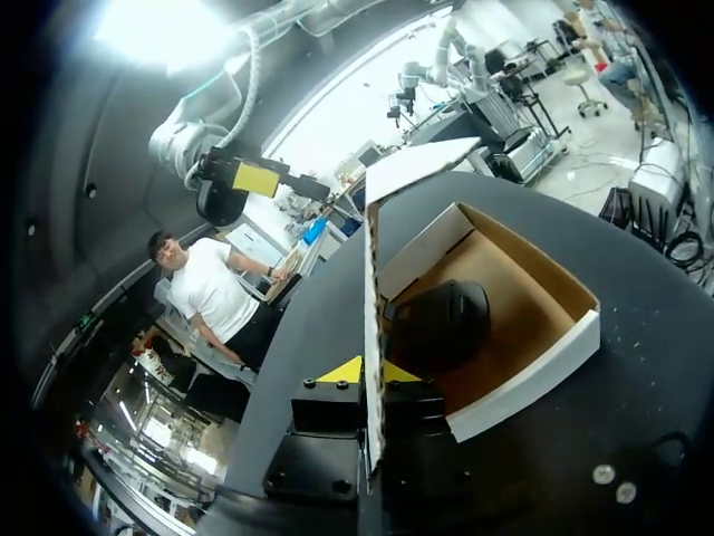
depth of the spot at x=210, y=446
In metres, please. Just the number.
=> 2.541
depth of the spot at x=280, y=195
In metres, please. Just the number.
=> 4.548
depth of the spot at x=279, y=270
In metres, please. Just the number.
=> 1.528
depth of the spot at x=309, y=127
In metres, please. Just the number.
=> 3.747
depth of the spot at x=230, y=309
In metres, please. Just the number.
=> 1.222
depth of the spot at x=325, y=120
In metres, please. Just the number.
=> 3.667
